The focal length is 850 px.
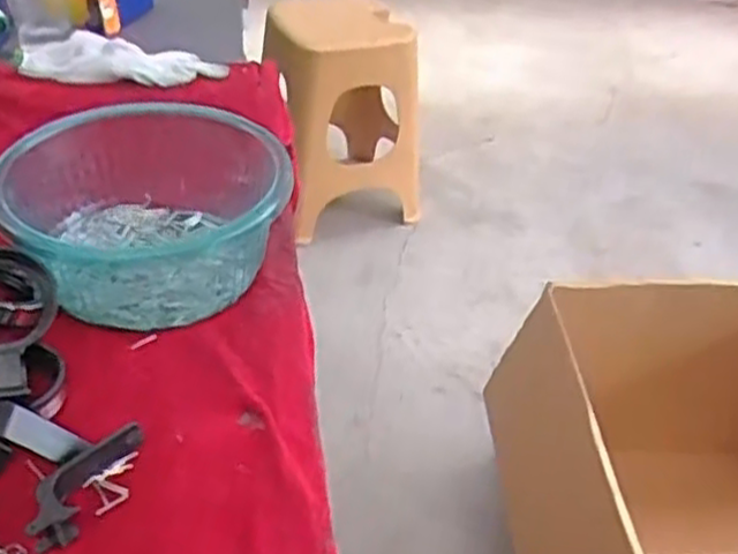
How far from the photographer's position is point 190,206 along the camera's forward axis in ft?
2.498

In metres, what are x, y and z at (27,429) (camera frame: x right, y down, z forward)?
(-0.196, 0.088, 0.481)

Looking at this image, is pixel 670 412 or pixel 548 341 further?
pixel 670 412

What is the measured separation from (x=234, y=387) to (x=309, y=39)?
5.263ft

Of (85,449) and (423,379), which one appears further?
(423,379)

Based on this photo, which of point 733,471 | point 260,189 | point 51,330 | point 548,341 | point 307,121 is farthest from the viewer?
point 307,121

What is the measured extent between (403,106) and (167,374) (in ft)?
6.490

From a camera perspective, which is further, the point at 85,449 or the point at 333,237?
the point at 333,237

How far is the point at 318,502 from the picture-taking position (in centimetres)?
49.4

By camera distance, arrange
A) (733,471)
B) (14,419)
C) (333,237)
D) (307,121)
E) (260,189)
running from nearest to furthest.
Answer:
1. (14,419)
2. (260,189)
3. (733,471)
4. (307,121)
5. (333,237)

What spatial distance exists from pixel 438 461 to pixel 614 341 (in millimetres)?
374

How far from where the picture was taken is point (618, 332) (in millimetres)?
1366

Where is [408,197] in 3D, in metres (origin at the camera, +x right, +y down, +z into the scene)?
(0.100, -0.200, 2.163)

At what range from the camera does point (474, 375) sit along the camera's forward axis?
5.807 ft

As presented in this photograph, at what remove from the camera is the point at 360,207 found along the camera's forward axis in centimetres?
221.7

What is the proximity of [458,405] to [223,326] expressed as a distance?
1131 mm

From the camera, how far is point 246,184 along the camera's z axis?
77.2 cm

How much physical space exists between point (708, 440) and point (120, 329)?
1.271 m

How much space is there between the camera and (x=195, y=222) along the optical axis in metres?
0.730

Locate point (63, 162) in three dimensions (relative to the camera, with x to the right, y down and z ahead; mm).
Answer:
(-252, -95, 693)

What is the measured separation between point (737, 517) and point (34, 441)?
1.377 m

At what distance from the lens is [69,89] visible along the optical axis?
924 millimetres

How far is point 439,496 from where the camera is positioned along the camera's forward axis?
143.3 centimetres
